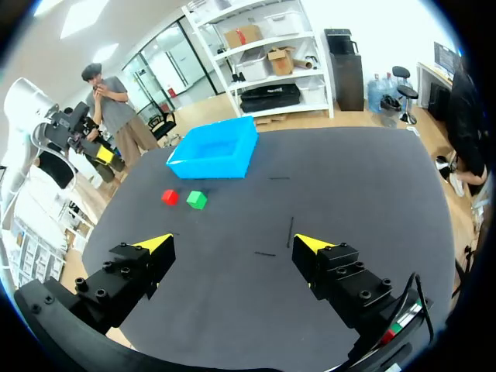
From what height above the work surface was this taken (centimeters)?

approximately 26.7 cm

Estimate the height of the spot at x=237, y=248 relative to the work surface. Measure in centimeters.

approximately 0.0 cm

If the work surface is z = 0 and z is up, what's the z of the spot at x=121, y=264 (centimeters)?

approximately 22.1 cm

